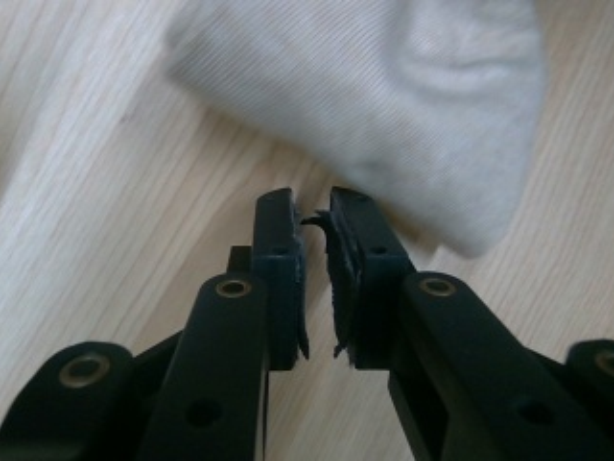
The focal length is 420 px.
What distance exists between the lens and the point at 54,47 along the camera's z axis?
10.2 cm

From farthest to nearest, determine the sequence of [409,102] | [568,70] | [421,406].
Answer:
[568,70]
[409,102]
[421,406]

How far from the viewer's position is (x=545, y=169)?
0.418 feet

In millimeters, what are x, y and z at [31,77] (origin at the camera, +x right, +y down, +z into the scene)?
(-71, -39, 101)

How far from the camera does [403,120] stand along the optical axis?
3.74 inches

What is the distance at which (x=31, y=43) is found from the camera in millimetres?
101

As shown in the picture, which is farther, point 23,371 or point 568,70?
point 568,70

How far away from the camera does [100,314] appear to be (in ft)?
0.338

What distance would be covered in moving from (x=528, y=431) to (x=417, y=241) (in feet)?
0.211

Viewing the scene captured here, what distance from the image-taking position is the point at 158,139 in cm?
10.7

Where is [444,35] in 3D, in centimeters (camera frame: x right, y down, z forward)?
(3.3, -4.7, 10.2)

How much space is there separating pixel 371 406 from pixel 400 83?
8.4cm

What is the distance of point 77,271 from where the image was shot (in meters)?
0.102

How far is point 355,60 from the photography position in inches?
3.57

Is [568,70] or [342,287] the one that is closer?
[342,287]

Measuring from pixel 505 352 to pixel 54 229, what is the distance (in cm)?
10.2

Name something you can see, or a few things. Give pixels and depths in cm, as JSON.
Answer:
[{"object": "sock", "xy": [375, 106], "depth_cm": 9.3}]
